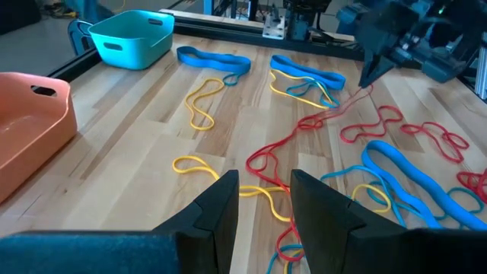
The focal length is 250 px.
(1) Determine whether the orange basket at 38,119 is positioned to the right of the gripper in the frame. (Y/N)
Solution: N
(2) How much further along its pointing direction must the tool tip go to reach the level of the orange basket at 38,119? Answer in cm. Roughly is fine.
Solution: 20 cm
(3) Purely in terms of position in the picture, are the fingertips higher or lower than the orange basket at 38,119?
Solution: lower
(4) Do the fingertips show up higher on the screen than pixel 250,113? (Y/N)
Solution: N
